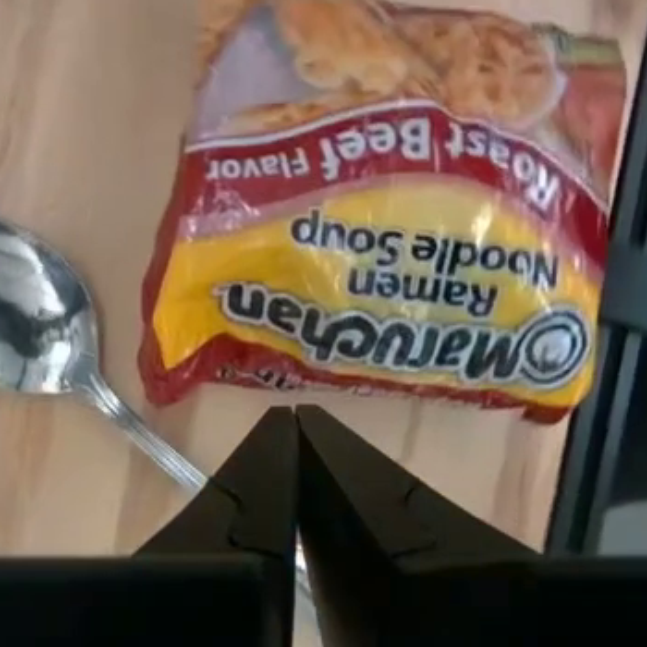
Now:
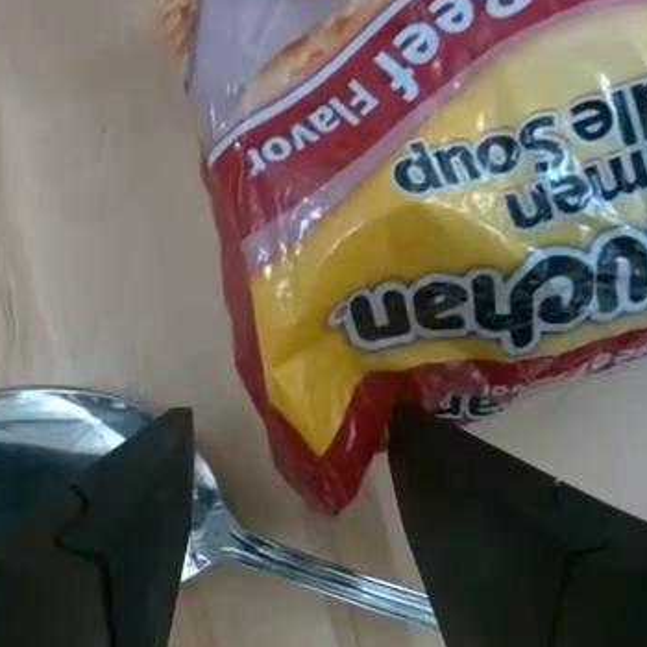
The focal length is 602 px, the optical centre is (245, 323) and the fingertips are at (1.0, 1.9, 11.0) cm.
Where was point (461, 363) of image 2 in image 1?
[281, 353]
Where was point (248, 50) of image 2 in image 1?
[246, 90]
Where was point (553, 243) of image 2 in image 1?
[363, 309]
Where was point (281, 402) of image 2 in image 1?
[160, 324]
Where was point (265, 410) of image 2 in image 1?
[147, 322]
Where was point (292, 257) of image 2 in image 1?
[208, 243]
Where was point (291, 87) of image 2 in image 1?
[259, 132]
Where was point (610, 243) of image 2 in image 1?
[395, 324]
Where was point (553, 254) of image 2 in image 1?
[360, 315]
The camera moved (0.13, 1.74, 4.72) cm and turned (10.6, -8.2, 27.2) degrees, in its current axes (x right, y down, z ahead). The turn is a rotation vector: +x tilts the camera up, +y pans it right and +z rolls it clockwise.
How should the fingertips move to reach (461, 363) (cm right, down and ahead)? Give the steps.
In image 1: (281, 353)
Lens distortion: small
Corrected for the turn = (281, 353) rotated by (-10.6, 8.2, -27.2) degrees = (405, 423)
Disparity in y = 423 - 363 = 60 px
Pixels from centre = 423 - 323 = 100 px
Depth = (focal length * move down - pixels from centre * move ahead) / disparity = (602 * 1.74 - 100 * 4.72) / 60 = (1047.48 - 472) / 60 = 575.48 / 60 = 9.6 cm
Right of the camera = (x - centre x) * depth / focal length = (461 - 245) * 9.6 / 602 = 3.4 cm
Down from the camera = (y - centre y) * depth / focal length = (363 - 323) * 9.6 / 602 = 0.6 cm
From the fingertips = (right, down, depth) - fingertips = (3.4, 0.6, 9.6) - (1.0, 1.9, 11.0) = (2.4, -1.3, -1.4) cm
Between the fingers? maybe
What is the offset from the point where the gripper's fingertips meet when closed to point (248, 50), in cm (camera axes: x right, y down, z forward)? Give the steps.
In image 1: (246, 90)
Lens distortion: small
Corrected for the turn = (246, 90) rotated by (-10.6, 8.2, -27.2) degrees = (251, 211)
Disparity in y = 211 - 50 = 161 px
Pixels from centre = 211 - 323 = -112 px
Depth = (focal length * move down - pixels from centre * move ahead) / disparity = (602 * 1.74 - (-112) * 4.72) / 161 = (1047.48 - (-528.64)) / 161 = 1576.12 / 161 = 9.8 cm
Right of the camera = (x - centre x) * depth / focal length = (248 - 245) * 9.8 / 602 = 0.0 cm
Down from the camera = (y - centre y) * depth / focal length = (50 - 323) * 9.8 / 602 = -4.4 cm
From the fingertips = (right, down, depth) - fingertips = (0.0, -4.4, 9.8) - (1.0, 1.9, 11.0) = (-1.0, -6.3, -1.2) cm
Between the fingers? no
